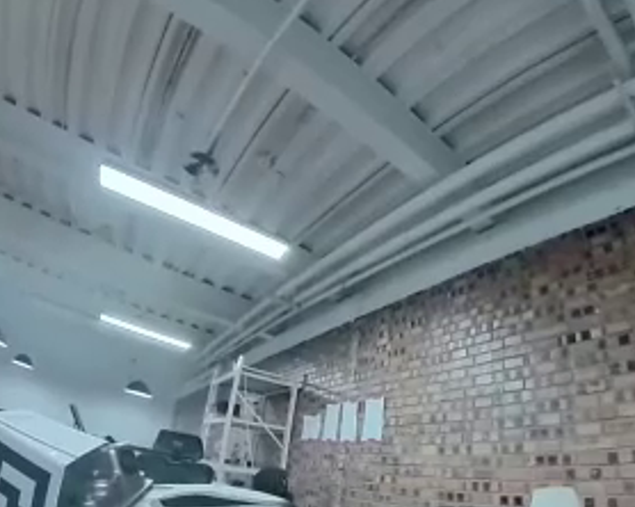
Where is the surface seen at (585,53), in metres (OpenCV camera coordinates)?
(1.114, -1.019, 1.220)

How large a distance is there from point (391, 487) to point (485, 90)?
2.235 m

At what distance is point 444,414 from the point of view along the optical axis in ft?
5.200

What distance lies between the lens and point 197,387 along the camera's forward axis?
5174 mm

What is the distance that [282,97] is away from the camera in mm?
1994

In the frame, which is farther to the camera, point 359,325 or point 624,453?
point 359,325

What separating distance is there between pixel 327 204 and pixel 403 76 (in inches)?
44.64

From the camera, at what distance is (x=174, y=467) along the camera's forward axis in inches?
79.61

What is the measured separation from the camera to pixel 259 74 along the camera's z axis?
1.916 metres

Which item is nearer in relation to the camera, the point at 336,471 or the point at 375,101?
the point at 375,101

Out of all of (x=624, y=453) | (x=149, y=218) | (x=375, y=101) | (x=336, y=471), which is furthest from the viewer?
(x=149, y=218)

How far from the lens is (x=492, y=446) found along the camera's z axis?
1.245 meters

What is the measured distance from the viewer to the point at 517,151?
1363mm

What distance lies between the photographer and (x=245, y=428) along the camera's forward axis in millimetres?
3084

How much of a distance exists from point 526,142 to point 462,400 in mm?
1295

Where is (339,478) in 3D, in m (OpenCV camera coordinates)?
(0.054, 1.530, 2.116)

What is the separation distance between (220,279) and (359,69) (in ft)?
9.659

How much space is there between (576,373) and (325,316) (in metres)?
2.455

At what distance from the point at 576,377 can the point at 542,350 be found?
0.220 metres

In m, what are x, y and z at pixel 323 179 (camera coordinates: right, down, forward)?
(0.028, -0.499, 2.439)

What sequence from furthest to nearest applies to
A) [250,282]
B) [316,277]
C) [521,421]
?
[250,282] > [316,277] > [521,421]

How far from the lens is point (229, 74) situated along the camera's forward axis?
195.7 cm

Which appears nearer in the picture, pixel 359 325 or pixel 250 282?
pixel 359 325
